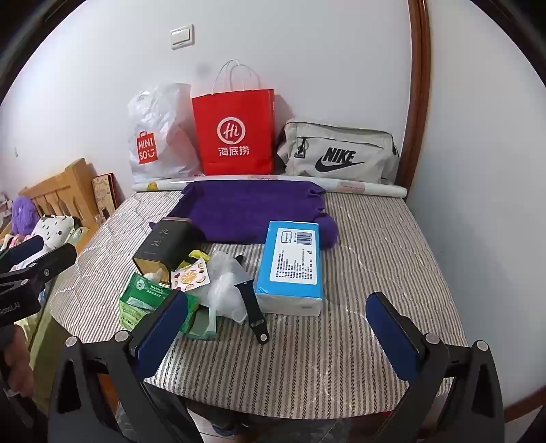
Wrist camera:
To bring the grey Nike bag at (x=311, y=148) to the small card at (x=194, y=276), should the robot move it toward the left or the right side of the image? Format: JSON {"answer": "left"}
From the camera's view, to reach the small card at (x=194, y=276), which way must the blue tissue pack at (x=289, y=283) travel horizontally? Format: JSON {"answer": "left"}
Which direction in the image, down or up, should the red paper bag at (x=235, y=122) be moved toward the small card at (x=194, y=276)? Format: JSON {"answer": "down"}
